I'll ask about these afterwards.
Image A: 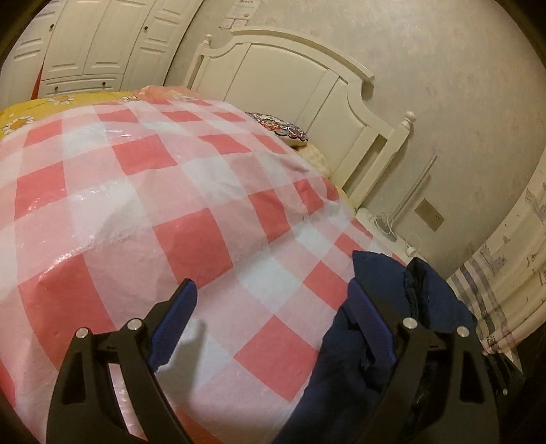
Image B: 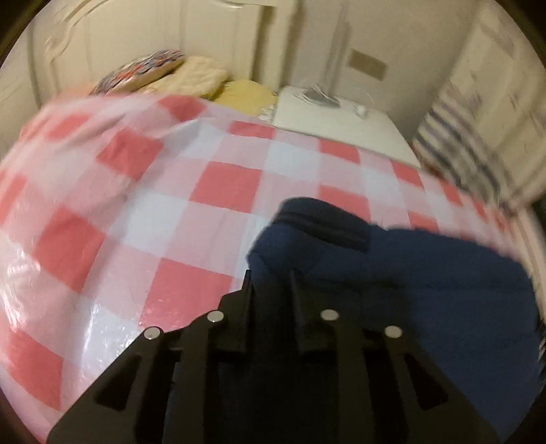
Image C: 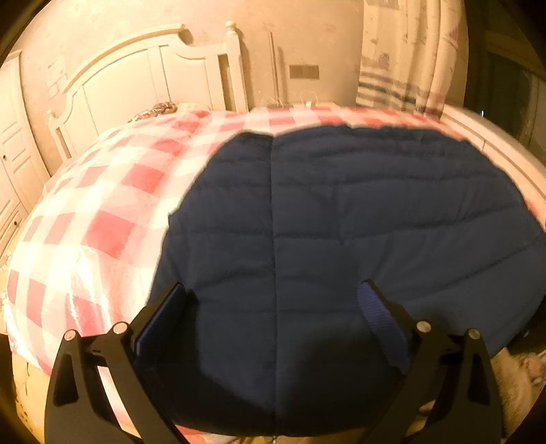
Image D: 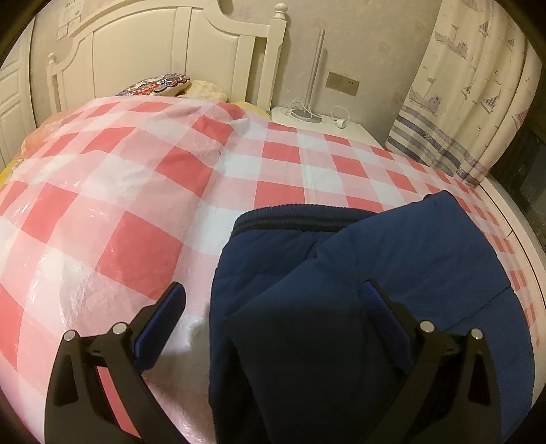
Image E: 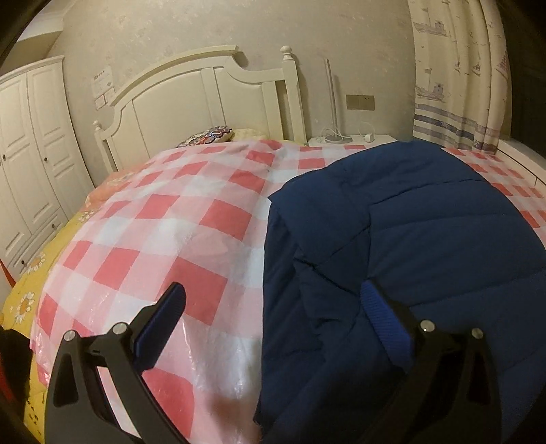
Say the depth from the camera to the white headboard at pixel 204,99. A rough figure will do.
roughly 102 centimetres

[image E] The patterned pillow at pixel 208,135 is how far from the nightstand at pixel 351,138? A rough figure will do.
roughly 73 centimetres

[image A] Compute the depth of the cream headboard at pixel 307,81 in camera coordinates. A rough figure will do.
roughly 92 centimetres

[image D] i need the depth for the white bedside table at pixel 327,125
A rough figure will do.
roughly 88 centimetres

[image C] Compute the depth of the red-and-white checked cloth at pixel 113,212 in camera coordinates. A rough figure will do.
roughly 20 centimetres

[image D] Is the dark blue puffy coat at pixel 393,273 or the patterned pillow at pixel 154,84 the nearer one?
the dark blue puffy coat

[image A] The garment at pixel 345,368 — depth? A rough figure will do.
roughly 13 centimetres

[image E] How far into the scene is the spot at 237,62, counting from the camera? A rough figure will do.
roughly 92 centimetres

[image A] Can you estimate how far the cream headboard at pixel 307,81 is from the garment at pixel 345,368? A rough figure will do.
roughly 119 centimetres

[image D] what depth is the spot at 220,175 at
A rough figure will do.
roughly 24 centimetres

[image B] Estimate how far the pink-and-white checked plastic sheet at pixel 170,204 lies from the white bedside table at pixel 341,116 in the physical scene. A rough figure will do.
roughly 71 centimetres

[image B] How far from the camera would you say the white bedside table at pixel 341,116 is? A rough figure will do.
roughly 66 centimetres

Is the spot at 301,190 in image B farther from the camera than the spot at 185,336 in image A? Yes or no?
yes

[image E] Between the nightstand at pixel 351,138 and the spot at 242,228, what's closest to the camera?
the spot at 242,228

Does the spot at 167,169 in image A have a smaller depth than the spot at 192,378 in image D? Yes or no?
no

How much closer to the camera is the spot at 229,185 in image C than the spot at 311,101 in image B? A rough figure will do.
51 centimetres

